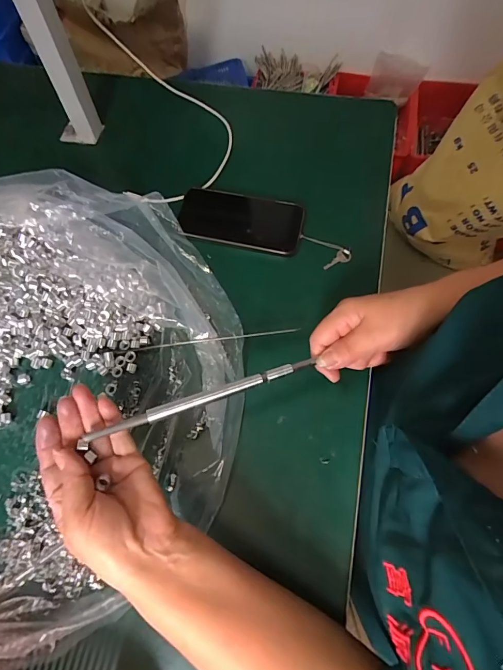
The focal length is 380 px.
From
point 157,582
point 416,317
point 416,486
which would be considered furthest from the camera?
point 416,317

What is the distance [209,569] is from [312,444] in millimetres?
153

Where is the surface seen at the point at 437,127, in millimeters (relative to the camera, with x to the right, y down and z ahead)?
(731, -827, 1519)

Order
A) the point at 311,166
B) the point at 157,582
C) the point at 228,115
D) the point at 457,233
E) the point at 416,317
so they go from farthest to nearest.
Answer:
1. the point at 457,233
2. the point at 311,166
3. the point at 228,115
4. the point at 416,317
5. the point at 157,582

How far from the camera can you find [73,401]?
310 millimetres

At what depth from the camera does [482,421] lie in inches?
8.19

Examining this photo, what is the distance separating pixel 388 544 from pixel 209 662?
0.15 meters

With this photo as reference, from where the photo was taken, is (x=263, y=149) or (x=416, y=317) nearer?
(x=416, y=317)

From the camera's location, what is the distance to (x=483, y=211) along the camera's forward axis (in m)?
1.01

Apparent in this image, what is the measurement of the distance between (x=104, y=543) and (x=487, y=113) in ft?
3.92

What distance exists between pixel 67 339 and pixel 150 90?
1.336 feet

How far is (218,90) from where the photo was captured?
0.55 meters

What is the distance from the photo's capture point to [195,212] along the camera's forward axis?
48.7cm

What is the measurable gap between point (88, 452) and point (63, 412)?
39mm

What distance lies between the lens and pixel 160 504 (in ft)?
0.99

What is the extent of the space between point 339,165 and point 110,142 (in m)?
0.39

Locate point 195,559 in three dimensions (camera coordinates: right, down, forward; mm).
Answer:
(-43, 166, 289)

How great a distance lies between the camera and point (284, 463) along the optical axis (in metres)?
0.39

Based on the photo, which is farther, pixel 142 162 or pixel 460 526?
pixel 142 162

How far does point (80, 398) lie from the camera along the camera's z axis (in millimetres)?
315

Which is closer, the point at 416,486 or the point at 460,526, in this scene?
the point at 460,526

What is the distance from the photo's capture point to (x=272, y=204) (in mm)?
487

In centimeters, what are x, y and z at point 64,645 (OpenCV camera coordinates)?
(-15.9, 26.1, 32.5)
